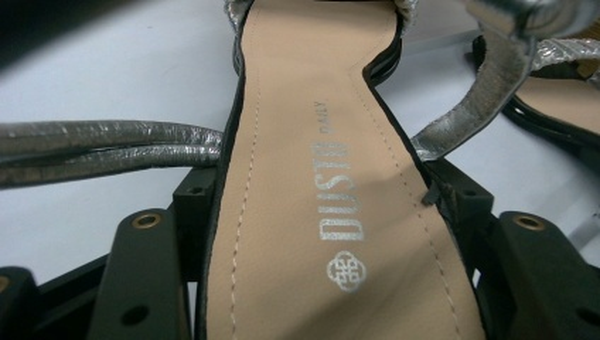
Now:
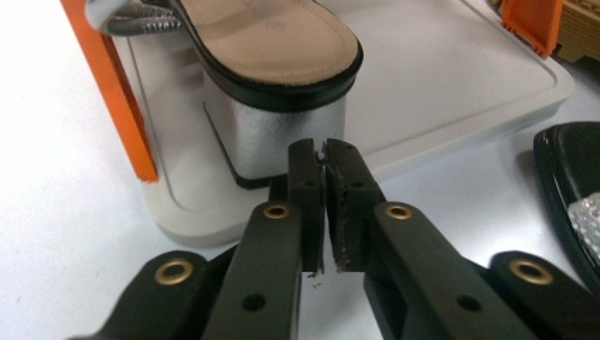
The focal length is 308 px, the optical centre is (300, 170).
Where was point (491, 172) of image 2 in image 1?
[450, 59]
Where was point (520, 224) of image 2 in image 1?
[463, 80]
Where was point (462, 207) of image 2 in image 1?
[433, 72]
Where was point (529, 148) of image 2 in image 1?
[472, 50]
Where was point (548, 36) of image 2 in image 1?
out of view
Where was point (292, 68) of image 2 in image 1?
out of view
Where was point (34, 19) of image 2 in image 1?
out of view
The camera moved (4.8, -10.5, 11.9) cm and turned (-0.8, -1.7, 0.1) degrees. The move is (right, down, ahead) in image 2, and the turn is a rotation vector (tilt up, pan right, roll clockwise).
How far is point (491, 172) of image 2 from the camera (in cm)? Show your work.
In image 1: (450, 59)
Lens distortion: small
With the camera's turn undone = (450, 59) rotated by (0.8, 1.7, -0.1) degrees = (462, 52)
Parallax in y = 52 - 172 = -120 px
Pixels from centre = 52 - 170 = -118 px
Depth = (focal length × move down - pixels from centre × move ahead) / parallax = (308 × (-10.5) - (-118) × 11.9) / (-120) = (-3234 - (-1404.2)) / (-120) = -1829.8 / (-120) = 15.2 cm
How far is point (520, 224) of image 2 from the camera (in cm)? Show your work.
In image 1: (463, 80)
Lens distortion: small
With the camera's turn undone = (463, 80) rotated by (0.8, 1.7, -0.1) degrees = (475, 73)
Parallax in y = 73 - 224 = -151 px
Pixels from centre = 73 - 170 = -97 px
Depth = (focal length × move down - pixels from centre × move ahead) / parallax = (308 × (-10.5) - (-97) × 11.9) / (-151) = (-3234 - (-1154.3)) / (-151) = -2079.7 / (-151) = 13.8 cm
